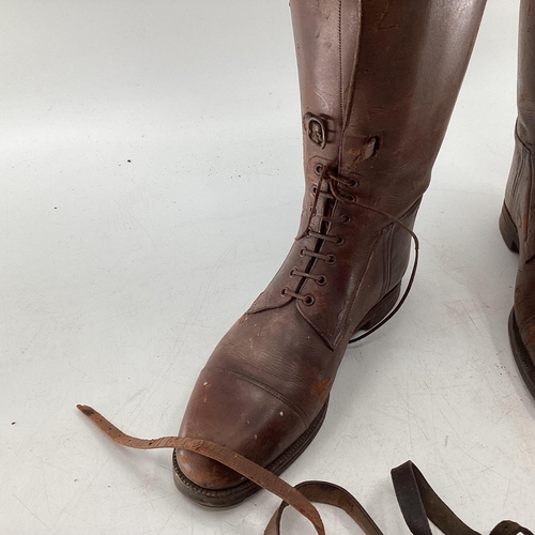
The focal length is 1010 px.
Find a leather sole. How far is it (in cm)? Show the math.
Pixel: (290, 453)
Edges: (207, 506), (399, 284)
Size in the image = sqrt((399 - 207)**2 + (506 - 284)**2) = 294 px
Real size ~ 18.7 cm
Distance = focal length * real size / size in the image = 1010 * 18.7 / 294 = 64.2 cm
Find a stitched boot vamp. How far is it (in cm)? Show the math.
Pixel: (258, 393)
Edges: (192, 480), (307, 322)
Size in the image = sqrt((307 - 192)**2 + (480 - 322)**2) = 195 px
Real size ~ 13.0 cm
Distance = focal length * real size / size in the image = 1010 * 13.0 / 195 = 67.3 cm
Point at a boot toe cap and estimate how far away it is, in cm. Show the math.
Pixel: (233, 428)
Edges: (176, 468), (279, 397)
Size in the image = sqrt((279 - 176)**2 + (468 - 397)**2) = 125 px
Real size ~ 8.1 cm
Distance = focal length * real size / size in the image = 1010 * 8.1 / 125 = 65.4 cm
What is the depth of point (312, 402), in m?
0.677
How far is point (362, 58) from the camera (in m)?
0.612
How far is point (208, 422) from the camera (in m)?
0.652
